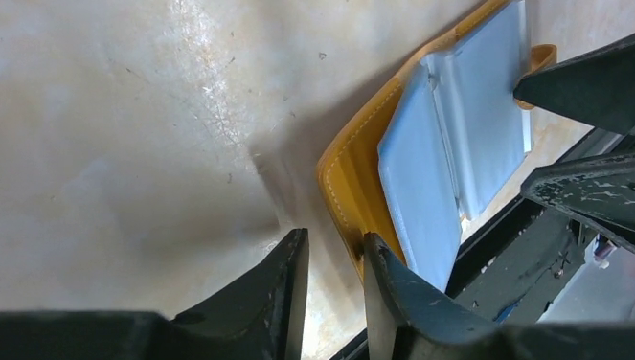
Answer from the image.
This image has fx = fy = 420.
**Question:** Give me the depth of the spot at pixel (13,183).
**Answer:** approximately 10.0 centimeters

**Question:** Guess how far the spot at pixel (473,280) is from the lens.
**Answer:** approximately 26.4 centimeters

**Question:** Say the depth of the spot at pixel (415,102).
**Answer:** approximately 15.5 centimeters

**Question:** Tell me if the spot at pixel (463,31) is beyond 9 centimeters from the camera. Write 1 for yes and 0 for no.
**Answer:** 1

